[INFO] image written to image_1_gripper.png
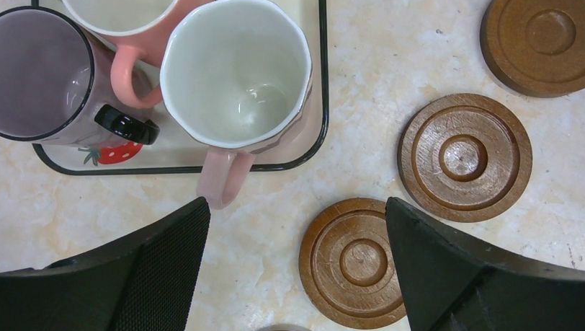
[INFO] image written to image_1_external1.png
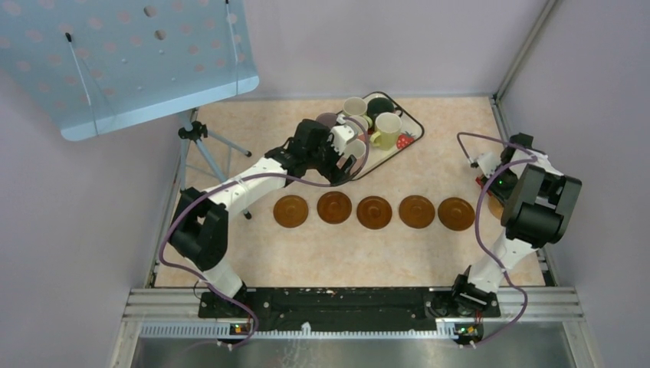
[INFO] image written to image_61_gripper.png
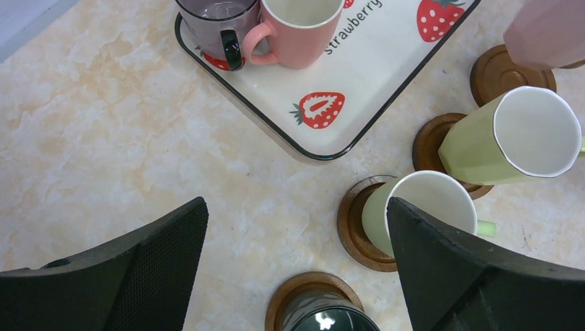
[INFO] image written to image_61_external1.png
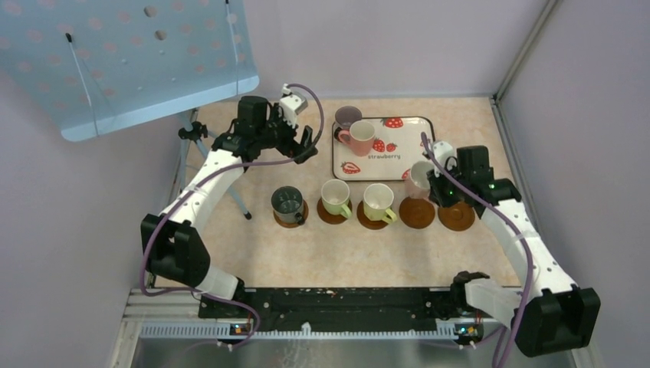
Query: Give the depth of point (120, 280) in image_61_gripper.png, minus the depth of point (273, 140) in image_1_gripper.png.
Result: -10.4 centimetres.
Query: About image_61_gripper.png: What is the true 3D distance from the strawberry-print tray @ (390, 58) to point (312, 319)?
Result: 32.1 centimetres.
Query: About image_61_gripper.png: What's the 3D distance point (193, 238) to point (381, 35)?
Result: 37.4 centimetres.
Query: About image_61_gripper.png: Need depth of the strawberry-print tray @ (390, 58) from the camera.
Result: 39.8 centimetres.
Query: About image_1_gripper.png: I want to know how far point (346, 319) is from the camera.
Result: 26.1 centimetres.
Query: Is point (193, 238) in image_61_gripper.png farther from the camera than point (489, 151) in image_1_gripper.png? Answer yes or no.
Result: No.
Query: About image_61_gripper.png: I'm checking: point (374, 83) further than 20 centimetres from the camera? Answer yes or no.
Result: Yes.
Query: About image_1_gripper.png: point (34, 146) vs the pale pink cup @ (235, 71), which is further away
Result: Point (34, 146).
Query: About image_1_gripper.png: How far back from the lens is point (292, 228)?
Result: 27.6 centimetres.
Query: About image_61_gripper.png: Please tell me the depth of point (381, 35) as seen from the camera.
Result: 40.4 centimetres.
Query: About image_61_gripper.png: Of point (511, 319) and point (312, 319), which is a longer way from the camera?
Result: Point (312, 319).
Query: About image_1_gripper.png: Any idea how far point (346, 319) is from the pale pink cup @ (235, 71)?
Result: 22.1 centimetres.
